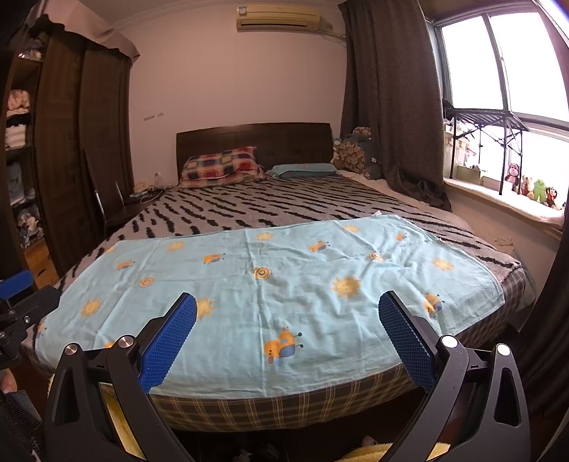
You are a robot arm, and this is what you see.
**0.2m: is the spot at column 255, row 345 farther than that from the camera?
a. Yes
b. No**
a.

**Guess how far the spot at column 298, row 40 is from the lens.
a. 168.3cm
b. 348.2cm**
a.

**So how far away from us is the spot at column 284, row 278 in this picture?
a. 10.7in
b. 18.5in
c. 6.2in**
b.

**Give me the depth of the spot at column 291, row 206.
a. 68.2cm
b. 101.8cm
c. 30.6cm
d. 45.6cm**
b.

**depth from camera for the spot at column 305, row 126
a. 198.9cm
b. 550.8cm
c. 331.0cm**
a.

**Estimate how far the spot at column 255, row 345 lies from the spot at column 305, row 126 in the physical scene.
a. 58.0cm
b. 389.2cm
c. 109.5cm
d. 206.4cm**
d.

